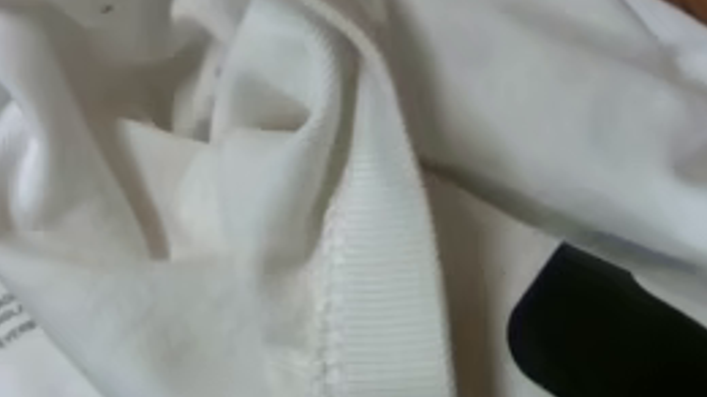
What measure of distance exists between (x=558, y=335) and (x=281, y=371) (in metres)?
0.04

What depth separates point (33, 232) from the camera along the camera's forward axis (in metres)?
0.12

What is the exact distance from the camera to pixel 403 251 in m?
0.10

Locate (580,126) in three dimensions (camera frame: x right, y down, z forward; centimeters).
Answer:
(3.3, -1.0, 12.5)

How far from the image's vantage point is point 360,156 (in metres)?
0.10

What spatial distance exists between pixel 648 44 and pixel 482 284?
51 millimetres

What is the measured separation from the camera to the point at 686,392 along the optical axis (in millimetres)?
111

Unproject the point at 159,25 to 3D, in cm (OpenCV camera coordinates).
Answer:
(-2.6, -2.4, 12.2)

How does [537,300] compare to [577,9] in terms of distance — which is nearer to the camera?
[537,300]

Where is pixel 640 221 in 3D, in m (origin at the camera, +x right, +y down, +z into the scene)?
(0.041, 0.003, 0.122)

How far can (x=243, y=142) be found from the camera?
115 millimetres

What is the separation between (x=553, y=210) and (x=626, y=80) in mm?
23

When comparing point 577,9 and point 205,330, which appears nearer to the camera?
point 205,330

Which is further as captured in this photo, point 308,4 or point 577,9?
point 577,9

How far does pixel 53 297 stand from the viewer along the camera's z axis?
12.0cm

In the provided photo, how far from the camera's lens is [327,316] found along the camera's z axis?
0.10 m

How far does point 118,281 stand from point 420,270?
41 mm

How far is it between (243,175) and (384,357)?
3.0 centimetres

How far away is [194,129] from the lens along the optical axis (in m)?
0.12

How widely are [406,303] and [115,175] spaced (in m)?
0.05

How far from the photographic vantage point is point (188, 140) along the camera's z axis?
122 millimetres
